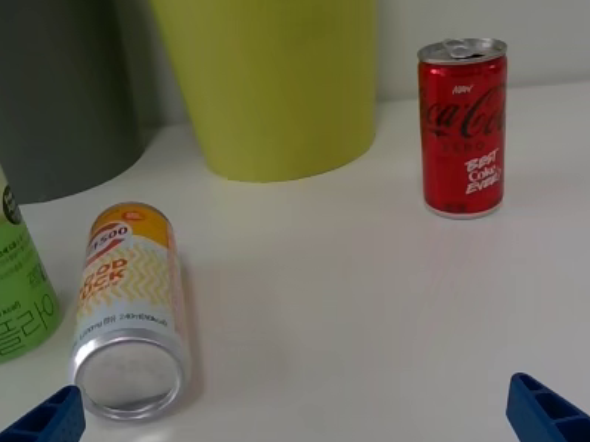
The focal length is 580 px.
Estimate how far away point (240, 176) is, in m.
0.481
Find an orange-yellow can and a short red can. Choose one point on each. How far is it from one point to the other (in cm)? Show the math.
Orange-yellow can: pixel (130, 311), depth ~ 25.3 cm
Short red can: pixel (463, 129), depth ~ 34.5 cm
Difference in the image plane ~ 19.6 cm
Depth difference = 34.5 - 25.3 = 9.2 cm
Total distance = sqrt(difference in the image plane**2 + depth difference**2) = sqrt(19.6**2 + 9.2**2) = 21.7 cm
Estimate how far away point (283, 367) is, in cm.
28.4
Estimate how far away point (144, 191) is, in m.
0.495
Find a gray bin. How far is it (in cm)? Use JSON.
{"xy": [25, 42], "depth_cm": 44.0}
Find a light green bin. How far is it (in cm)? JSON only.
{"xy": [262, 5], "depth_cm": 39.7}
